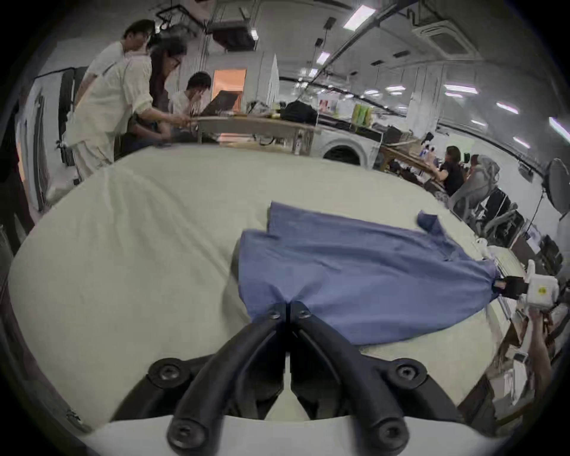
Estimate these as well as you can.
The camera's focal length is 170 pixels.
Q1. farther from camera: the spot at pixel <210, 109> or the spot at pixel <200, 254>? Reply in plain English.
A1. The spot at pixel <210, 109> is the farther one.

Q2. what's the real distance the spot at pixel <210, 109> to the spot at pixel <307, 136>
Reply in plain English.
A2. roughly 0.716 m

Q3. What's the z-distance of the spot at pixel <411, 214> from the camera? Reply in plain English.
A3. The depth is 0.504 m.

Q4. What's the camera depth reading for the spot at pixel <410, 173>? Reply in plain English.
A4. About 3.288 m from the camera.

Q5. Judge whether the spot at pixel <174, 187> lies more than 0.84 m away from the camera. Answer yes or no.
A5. no

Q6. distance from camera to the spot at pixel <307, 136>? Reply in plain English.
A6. Its depth is about 1.153 m.

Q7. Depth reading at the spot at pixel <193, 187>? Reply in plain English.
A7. 0.376 m, roughly.

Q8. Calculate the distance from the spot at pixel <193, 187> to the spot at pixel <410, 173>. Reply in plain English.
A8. My estimate is 4.595 m.

